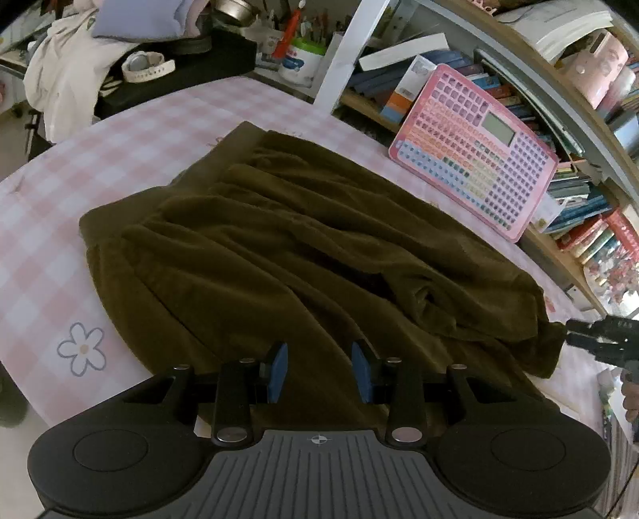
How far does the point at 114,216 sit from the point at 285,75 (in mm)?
510

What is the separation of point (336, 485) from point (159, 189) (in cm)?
26.8

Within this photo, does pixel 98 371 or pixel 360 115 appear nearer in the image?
pixel 98 371

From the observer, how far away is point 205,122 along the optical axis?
34.4 centimetres

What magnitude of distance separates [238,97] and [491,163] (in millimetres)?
458

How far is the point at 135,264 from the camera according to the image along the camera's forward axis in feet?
0.609

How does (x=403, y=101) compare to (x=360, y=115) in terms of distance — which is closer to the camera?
(x=403, y=101)

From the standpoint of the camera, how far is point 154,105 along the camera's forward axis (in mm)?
331

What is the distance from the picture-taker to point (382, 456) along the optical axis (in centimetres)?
5.3

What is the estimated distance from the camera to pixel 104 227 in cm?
18.7

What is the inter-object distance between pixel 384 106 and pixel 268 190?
16.52 inches

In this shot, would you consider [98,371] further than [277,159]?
No

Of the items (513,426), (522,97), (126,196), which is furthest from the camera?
(522,97)

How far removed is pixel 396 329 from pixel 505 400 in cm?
15.0

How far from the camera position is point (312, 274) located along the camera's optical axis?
8.66 inches

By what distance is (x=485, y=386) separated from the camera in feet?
0.258

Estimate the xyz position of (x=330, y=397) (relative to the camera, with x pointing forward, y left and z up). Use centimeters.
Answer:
(17.5, -0.6, -7.5)

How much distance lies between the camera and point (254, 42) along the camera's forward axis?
1.543 feet

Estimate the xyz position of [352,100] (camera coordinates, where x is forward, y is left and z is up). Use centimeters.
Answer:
(49.0, -6.0, 32.7)

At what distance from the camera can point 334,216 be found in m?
0.257

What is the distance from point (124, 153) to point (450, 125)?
492mm

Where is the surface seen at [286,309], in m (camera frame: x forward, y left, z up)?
(0.188, 0.021, -0.021)

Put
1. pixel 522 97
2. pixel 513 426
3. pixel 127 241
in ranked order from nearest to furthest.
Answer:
1. pixel 513 426
2. pixel 127 241
3. pixel 522 97
